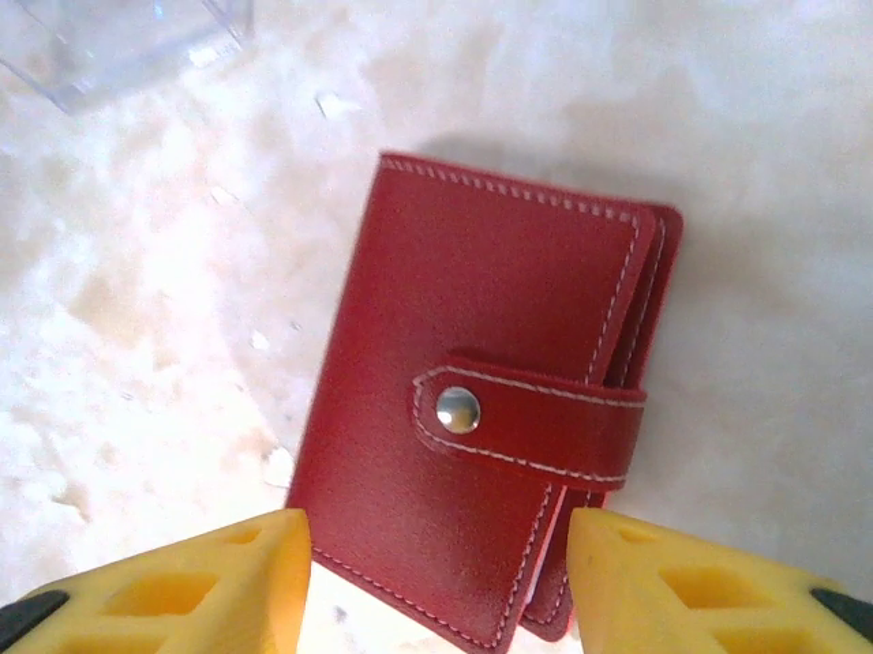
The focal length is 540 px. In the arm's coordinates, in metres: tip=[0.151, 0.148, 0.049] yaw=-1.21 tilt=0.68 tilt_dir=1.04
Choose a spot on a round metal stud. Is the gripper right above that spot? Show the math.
Round metal stud: at (457, 406)
Spot straight below the gripper: (492, 502)
Offset right in the picture ≈ -0.005 m
Offset up in the picture ≈ 0.020 m
Picture right, in the arm's axes = (cos(yaw), sin(yaw)) = (cos(-1.21), sin(-1.21)) = (0.353, -0.936)
Picture up, in the arm's axes = (-sin(yaw), cos(yaw)) = (0.936, 0.353)
Move = offset right × picture right + offset up × picture up = -0.005 × (0.353, -0.936) + 0.020 × (0.936, 0.353) = (0.017, 0.012) m
Goal = tip + move = (0.151, 0.148) + (0.017, 0.012) = (0.168, 0.160) m
Length of the move = √(0.017² + 0.012²) = 0.021 m
Lined up (within 0.02 m)? 0.021 ≥ 0.02, so no
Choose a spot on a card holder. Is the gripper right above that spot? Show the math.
Card holder: at (484, 409)
Spot straight below the gripper: (492, 502)
Offset right in the picture ≈ 0.000 m
Offset up in the picture ≈ 0.020 m
Picture right, in the arm's axes = (cos(yaw), sin(yaw)) = (cos(-1.21), sin(-1.21)) = (0.353, -0.936)
Picture up, in the arm's axes = (-sin(yaw), cos(yaw)) = (0.936, 0.353)
Move = offset right × picture right + offset up × picture up = 0.000 × (0.353, -0.936) + 0.020 × (0.936, 0.353) = (0.019, 0.007) m
Goal = tip + move = (0.151, 0.148) + (0.019, 0.007) = (0.170, 0.155) m
Length of the move = √(0.019² + 0.007²) = 0.02025 m
Lined up (within 0.02 m)? 0.02025 ≥ 0.02, so no
